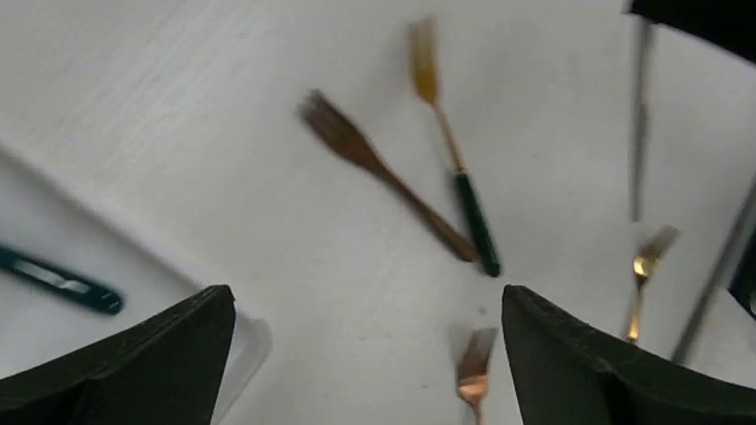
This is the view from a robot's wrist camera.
In standard image coordinates, is the x value of the white tray @ x=12, y=326 greater than half the image width?
no
Would rotating the camera to the left push the white tray @ x=12, y=326 further from the centre of view?
no
